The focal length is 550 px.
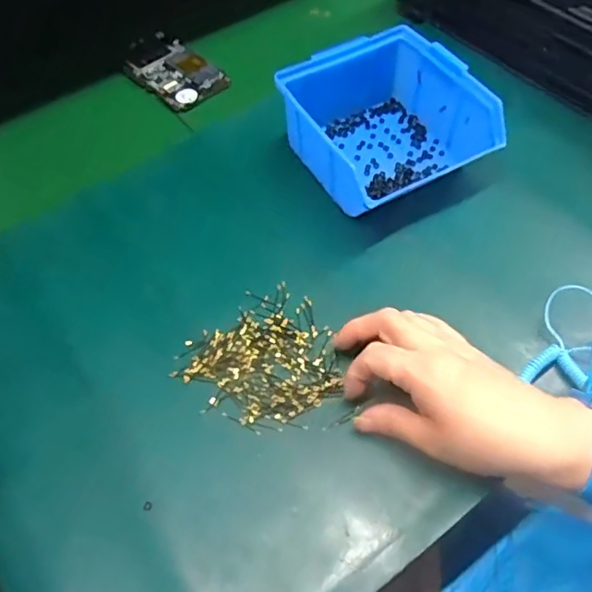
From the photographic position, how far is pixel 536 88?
0.490 m

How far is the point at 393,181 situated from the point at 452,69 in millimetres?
91

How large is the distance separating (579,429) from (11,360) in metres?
0.346

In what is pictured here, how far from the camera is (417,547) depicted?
0.945ft

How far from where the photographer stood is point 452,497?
30.1 cm

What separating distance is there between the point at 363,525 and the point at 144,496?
12.4cm

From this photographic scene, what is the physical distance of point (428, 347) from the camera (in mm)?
299

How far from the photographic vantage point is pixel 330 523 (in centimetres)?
30.1

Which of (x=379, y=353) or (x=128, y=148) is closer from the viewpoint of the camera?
(x=379, y=353)

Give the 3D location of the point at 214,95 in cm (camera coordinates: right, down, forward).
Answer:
(-7.5, -18.5, 51.8)

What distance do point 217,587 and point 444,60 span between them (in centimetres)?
38.5

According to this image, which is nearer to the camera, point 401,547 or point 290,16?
point 401,547

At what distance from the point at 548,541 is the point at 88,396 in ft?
1.206

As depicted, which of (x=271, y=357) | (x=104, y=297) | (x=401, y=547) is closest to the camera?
(x=401, y=547)

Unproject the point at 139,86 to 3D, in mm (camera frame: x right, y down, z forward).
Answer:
(-149, -200, 535)

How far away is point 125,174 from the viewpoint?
18.15 inches

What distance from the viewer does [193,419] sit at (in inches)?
13.24

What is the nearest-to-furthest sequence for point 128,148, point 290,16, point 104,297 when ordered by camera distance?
1. point 104,297
2. point 128,148
3. point 290,16

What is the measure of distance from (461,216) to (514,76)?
17.2cm

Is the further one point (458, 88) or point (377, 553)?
point (458, 88)

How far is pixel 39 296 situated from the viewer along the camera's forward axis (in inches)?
15.76

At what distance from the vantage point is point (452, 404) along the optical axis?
0.284 metres

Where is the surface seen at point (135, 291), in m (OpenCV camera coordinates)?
(-0.116, -0.003, 0.403)
